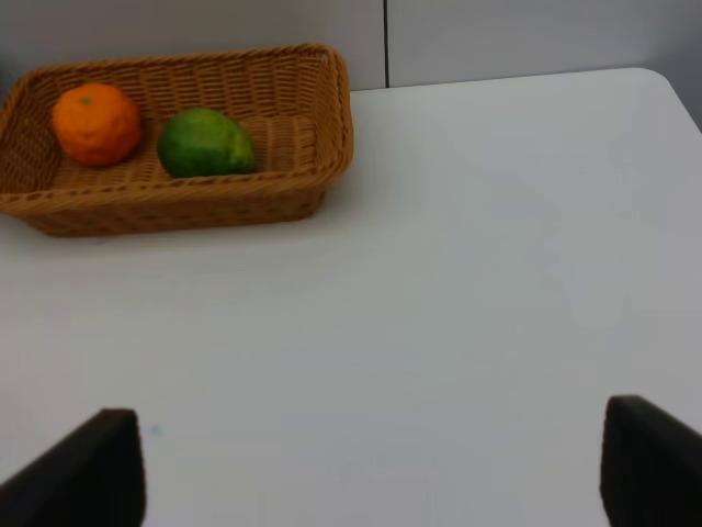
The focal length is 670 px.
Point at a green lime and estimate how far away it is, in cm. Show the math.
Position in the image: (203, 142)
Edges: (158, 144), (251, 139)
Size in the image = sqrt((251 - 158)^2 + (144 - 139)^2) = 93 px
Physical size ≈ 7.7 cm
Depth = focal length * physical size / size in the image = 670 * 7.7 / 93 = 55.5 cm
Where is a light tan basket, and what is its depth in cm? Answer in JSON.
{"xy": [328, 121], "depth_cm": 60.0}
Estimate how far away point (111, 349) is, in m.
0.483
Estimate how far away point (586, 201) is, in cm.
56.9
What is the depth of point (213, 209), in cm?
53.9
